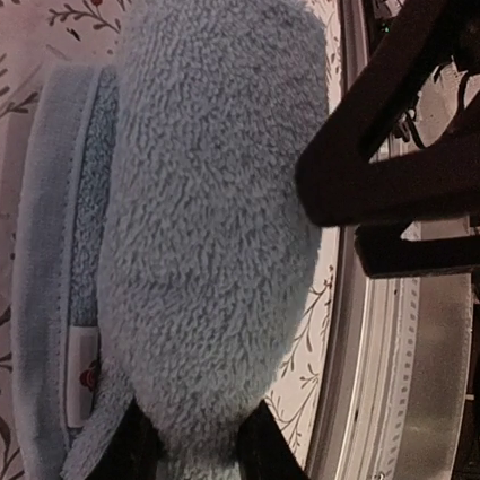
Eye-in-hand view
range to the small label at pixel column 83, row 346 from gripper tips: 3.4 centimetres.
